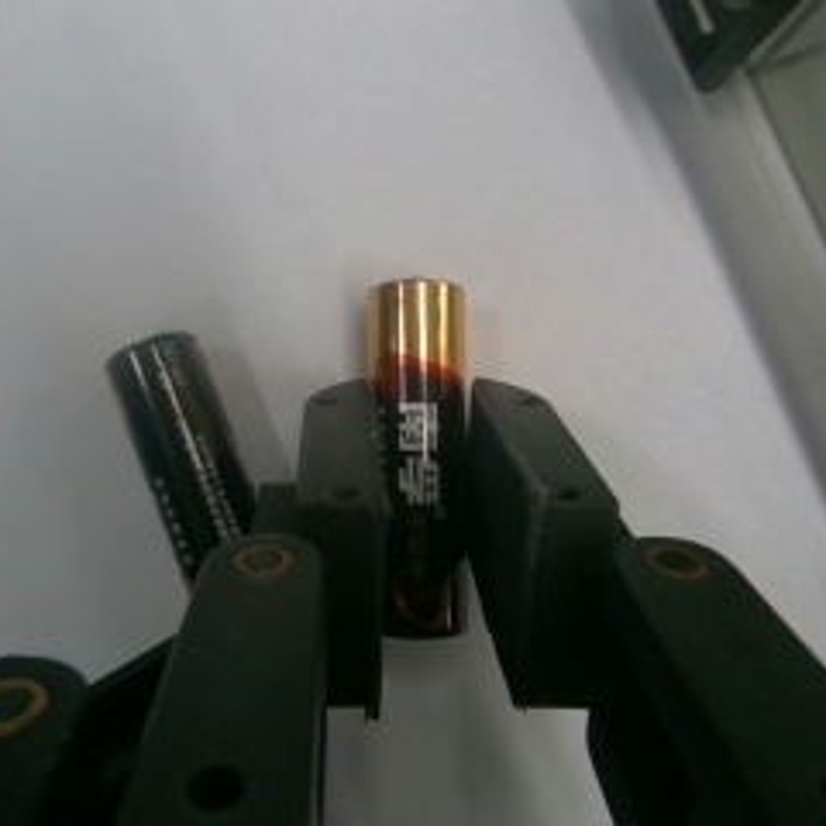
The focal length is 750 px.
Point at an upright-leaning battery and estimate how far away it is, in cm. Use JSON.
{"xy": [160, 380], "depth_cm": 10.5}
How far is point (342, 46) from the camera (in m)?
0.122
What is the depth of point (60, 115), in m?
0.123
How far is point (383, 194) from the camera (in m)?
0.119
